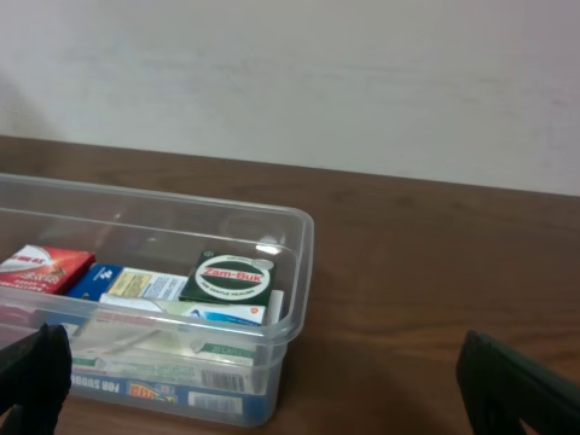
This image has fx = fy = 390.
Check whether the surface at column 311, row 134 lies at a greater depth than the surface at column 232, row 251.
=> Yes
For this image, determine the depth of the surface at column 334, row 177. Don't use digits.
=> Sixty centimetres
What is the range offset of the surface at column 468, row 277 behind the surface at column 170, row 201? Don't use digits.
=> Nine centimetres
